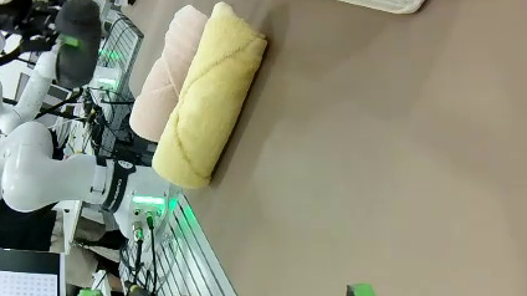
[request] the yellow towel how wide
Roughly is fine.
[reply] 7 centimeters
[request] Work out how far the yellow towel is from the camera's viewpoint. Roughly is fine.
[reply] 53 centimeters
[request] What's the overall length of the yellow towel? Roughly is fine.
[reply] 22 centimeters
